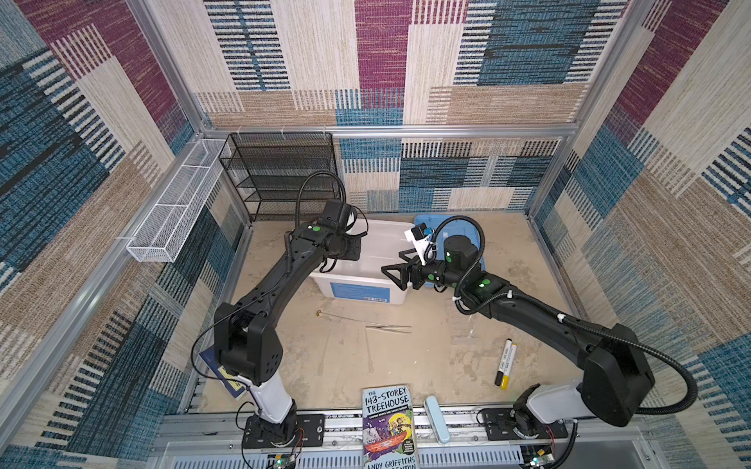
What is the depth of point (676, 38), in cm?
66.4
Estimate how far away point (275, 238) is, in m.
1.156
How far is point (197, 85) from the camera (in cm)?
86.0
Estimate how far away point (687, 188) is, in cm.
63.8
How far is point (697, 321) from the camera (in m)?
0.624
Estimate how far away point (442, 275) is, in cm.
68.1
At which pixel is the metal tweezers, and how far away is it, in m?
(383, 326), 0.919 m
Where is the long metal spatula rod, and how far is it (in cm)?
(319, 313), 94.8 cm
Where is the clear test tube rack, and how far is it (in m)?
(463, 332), 0.894 m
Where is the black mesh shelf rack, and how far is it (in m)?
(283, 176), 1.123 m
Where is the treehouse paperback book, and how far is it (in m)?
(389, 430), 0.718 m
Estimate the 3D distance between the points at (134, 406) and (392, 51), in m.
1.081
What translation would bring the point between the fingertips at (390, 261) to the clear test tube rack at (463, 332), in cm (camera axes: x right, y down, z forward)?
22.3, 22.2, 12.1
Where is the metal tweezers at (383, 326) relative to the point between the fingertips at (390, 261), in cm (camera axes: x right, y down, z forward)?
-1.8, 21.2, 14.6
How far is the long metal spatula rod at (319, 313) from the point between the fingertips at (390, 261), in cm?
33.3
